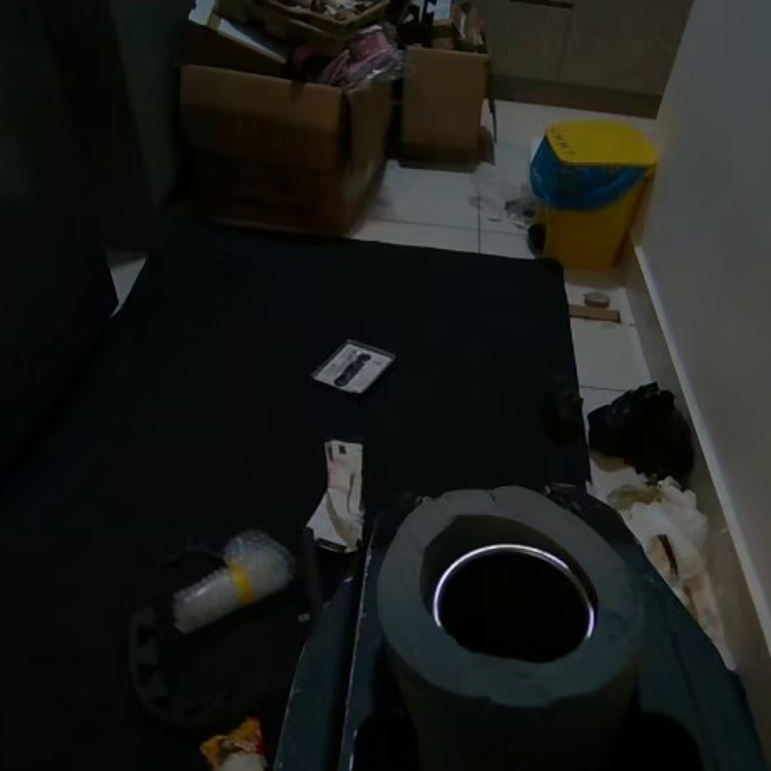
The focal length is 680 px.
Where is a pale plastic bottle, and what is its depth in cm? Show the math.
Location: (260, 567)
Edges: (174, 602), (285, 550)
Span in the image = sqrt((285 - 174)^2 + (602 - 550)^2) = 123 px
Actual span: about 14.8 cm
Depth = focal length * actual span / span in the image = 680 * 14.8 / 123 = 81.8 cm
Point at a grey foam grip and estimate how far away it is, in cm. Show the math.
Location: (509, 728)
Edges: (388, 648), (639, 641)
Span in the image = sqrt((639 - 388)^2 + (648 - 641)^2) = 251 px
Actual span: about 2.4 cm
Depth = focal length * actual span / span in the image = 680 * 2.4 / 251 = 6.5 cm
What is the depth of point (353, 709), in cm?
6.4
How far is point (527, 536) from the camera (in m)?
0.074
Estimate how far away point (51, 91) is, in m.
0.995
